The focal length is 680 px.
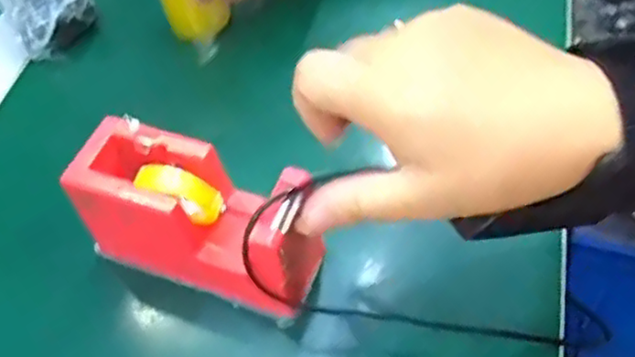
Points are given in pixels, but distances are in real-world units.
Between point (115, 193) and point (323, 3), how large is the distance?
27.5cm

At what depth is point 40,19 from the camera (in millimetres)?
501

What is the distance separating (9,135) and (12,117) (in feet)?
0.04

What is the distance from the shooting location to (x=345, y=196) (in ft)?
0.87

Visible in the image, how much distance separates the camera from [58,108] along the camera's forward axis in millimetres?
495

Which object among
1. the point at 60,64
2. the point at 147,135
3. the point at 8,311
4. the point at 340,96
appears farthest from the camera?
the point at 60,64

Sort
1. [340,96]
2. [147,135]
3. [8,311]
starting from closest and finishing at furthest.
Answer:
[340,96] → [147,135] → [8,311]

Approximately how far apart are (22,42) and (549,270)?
0.41 m

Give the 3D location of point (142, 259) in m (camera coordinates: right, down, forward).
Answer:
(-0.101, 0.047, 0.392)

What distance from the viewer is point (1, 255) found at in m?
0.46

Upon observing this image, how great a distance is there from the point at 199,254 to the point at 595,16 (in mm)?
807

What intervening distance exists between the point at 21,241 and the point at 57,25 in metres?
0.16

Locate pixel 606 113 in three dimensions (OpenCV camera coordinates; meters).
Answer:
(0.102, -0.023, 0.238)

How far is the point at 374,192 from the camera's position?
26.3 centimetres

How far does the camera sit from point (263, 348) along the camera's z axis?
37.7 cm

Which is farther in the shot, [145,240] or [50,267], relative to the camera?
[50,267]

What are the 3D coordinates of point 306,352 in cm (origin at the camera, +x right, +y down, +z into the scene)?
(-0.6, 9.7, 37.6)

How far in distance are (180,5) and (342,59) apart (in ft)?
0.96

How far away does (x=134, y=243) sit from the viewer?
14.96 inches

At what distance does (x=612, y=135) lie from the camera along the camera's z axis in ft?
0.78

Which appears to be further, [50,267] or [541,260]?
[50,267]

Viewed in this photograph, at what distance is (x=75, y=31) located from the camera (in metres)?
0.52
